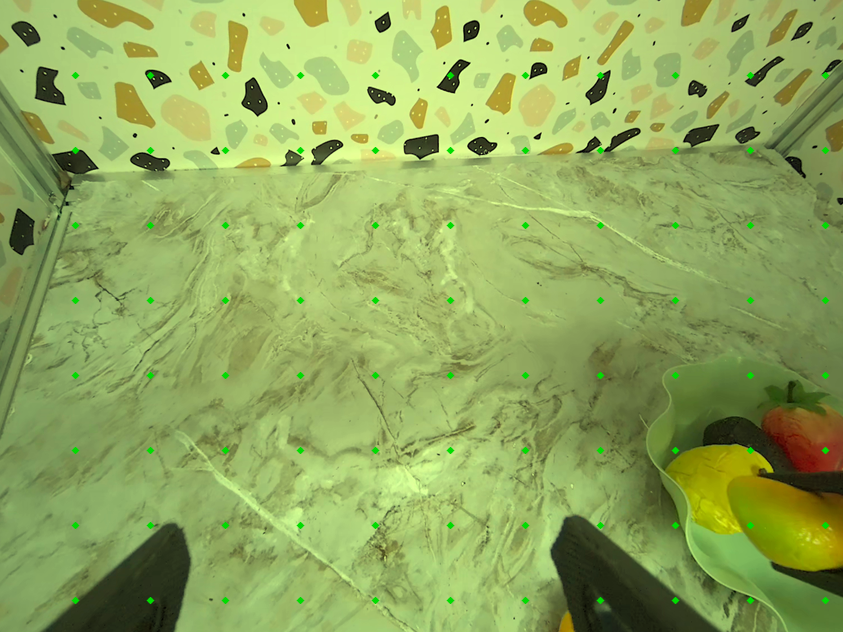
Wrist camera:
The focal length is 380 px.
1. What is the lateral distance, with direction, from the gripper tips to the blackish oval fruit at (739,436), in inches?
Right 13.1 in.
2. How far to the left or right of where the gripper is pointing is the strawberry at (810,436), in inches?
Right 14.7 in.
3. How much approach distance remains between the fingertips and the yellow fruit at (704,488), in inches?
6.2 in.
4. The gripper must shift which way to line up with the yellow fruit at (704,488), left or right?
Right.
